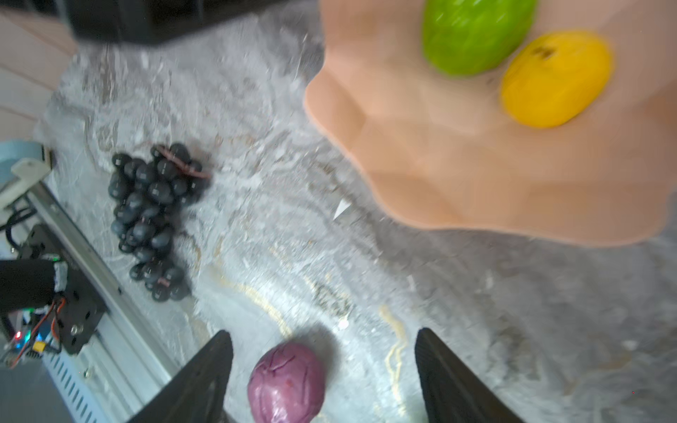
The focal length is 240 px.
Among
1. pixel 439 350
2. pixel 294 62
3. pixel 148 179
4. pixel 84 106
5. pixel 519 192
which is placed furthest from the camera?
pixel 84 106

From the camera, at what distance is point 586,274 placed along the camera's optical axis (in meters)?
0.158

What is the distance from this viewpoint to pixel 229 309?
24.0cm

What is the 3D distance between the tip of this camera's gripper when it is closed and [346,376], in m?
0.132

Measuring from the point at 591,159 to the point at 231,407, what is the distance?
0.331 meters

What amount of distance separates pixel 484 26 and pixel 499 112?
0.063 m

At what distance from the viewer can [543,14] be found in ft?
0.578

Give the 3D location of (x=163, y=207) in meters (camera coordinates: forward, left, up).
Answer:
(0.255, 0.172, 0.000)

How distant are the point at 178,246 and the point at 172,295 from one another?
53mm

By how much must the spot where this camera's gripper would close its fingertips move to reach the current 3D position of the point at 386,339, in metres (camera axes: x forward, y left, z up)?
(0.097, -0.052, -0.050)

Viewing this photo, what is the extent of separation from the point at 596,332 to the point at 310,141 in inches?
9.86

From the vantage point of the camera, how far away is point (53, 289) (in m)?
0.295

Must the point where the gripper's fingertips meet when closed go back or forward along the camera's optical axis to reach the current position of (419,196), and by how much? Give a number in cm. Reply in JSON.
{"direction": "forward", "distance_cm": 5.8}

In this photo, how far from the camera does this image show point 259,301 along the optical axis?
0.231 m

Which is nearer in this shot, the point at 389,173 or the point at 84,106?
the point at 389,173

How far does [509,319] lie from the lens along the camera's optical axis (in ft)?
0.549

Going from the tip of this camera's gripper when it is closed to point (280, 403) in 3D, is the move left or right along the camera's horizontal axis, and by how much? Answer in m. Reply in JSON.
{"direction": "left", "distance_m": 0.028}

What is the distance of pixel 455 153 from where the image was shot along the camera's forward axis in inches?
7.15

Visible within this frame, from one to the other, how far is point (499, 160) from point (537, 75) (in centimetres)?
5.2

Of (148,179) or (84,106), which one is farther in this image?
(84,106)

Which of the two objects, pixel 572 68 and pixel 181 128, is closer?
pixel 572 68

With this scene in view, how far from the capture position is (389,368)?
187mm

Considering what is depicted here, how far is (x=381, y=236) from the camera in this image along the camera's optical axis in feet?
0.669

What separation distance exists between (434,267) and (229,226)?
203 millimetres

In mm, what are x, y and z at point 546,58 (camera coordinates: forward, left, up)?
(137, -129, 81)

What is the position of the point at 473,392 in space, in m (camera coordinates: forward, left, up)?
(0.062, -0.040, -0.046)

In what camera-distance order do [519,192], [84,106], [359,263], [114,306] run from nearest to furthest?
[519,192] → [359,263] → [114,306] → [84,106]
